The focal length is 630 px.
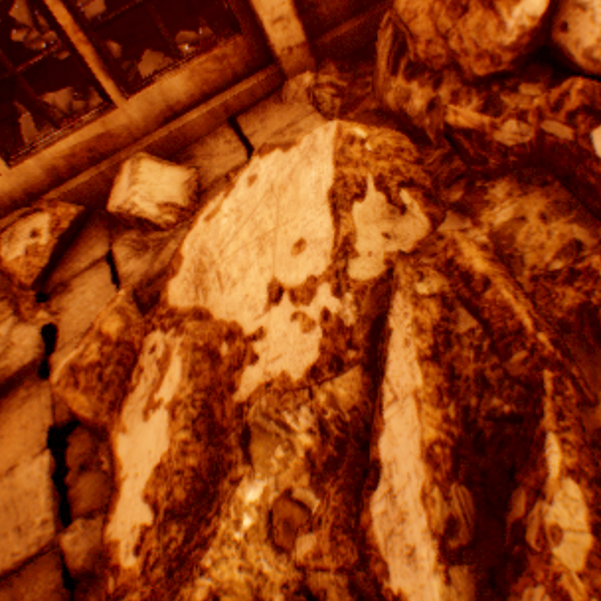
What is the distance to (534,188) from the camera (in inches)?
143

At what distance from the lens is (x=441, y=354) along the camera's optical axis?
3.25 m

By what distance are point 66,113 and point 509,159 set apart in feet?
19.2

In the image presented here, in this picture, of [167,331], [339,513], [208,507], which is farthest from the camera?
[167,331]

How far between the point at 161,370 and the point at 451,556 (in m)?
2.17

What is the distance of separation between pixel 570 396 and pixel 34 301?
4932 millimetres

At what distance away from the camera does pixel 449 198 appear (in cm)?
396

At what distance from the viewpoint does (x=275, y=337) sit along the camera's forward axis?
389 cm

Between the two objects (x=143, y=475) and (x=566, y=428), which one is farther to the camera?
(x=143, y=475)

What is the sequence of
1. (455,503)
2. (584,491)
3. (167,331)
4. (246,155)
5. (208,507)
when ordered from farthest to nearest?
(246,155) → (167,331) → (208,507) → (455,503) → (584,491)

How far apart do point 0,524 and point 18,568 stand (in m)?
0.38

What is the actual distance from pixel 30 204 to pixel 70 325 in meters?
1.59

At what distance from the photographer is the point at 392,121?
5.65m

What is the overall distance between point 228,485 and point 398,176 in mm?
2084

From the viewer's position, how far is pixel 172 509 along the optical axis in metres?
3.88

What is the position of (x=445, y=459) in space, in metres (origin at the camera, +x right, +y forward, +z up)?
(0.67, 3.15, -0.71)

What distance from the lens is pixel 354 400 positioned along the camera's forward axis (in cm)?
351

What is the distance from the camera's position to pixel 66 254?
6.47 metres

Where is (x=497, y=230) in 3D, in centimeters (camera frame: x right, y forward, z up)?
(111, 362, 42)

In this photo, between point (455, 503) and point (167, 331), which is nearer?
point (455, 503)

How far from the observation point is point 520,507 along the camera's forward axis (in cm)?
311

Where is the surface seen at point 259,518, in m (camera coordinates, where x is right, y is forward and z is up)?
(-0.23, 3.60, -1.13)

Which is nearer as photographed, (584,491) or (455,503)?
(584,491)
